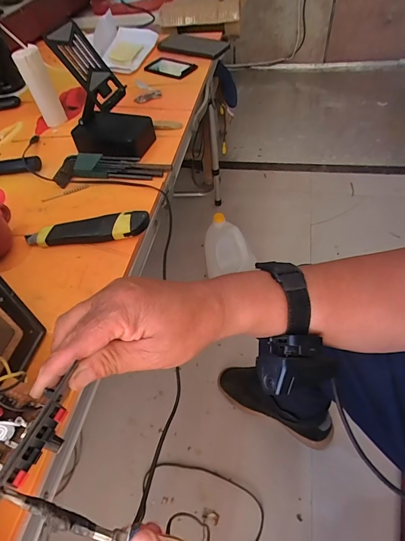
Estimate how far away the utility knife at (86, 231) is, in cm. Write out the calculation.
Edge pixels: (25, 241), (149, 222)
True size across the view ≈ 16.4 cm
Size in the image = √((149 − 25)² + (241 − 222)²) = 125 px
Focal length ≈ 340 px
Depth = focal length × true size ÷ size in the image = 340 × 16.4 ÷ 125 = 44.6 cm
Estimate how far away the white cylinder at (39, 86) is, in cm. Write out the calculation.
Edge pixels: (22, 48), (59, 125)
True size across the view ≈ 15.4 cm
Size in the image = √((59 − 22)² + (125 − 48)²) = 85 px
Depth = focal length × true size ÷ size in the image = 340 × 15.4 ÷ 85 = 61.6 cm
